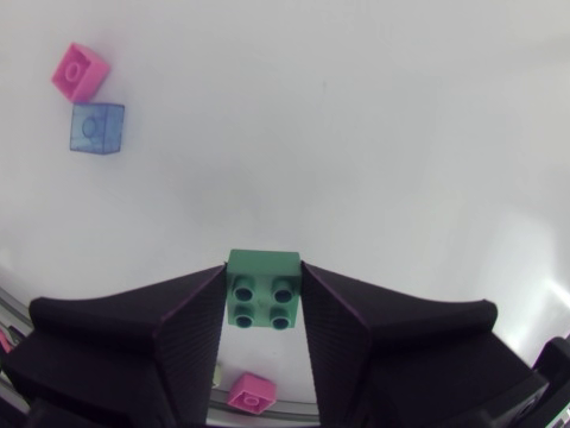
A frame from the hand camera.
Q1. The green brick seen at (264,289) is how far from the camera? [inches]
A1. 4.0in from the camera.

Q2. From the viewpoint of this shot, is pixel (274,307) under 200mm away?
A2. Yes

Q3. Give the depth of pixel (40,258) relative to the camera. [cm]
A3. About 17.9cm from the camera.

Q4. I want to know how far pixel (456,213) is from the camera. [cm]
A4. The camera is 16.4cm from pixel (456,213).

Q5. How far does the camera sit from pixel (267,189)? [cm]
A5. I'd say 15.9cm.

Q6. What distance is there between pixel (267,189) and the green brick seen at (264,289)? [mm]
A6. Somewhere around 73mm.

